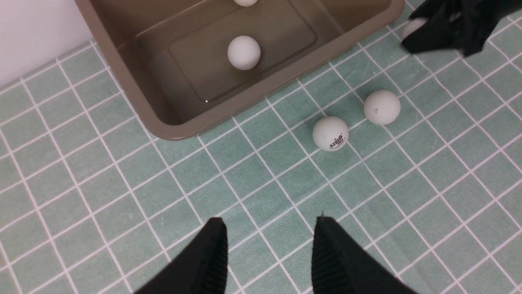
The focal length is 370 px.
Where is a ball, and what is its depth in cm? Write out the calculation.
Position in the image: (330, 129)
Edge pixels: (312, 133), (348, 133)
Size in pixels = 348 - 312 = 36 px
Physical size: about 3.9 cm
Depth = focal length * physical size / size in pixels = 370 * 3.9 / 36 = 40.1 cm
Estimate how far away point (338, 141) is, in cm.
40.3
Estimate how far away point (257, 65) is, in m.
0.472
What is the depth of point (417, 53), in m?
0.449
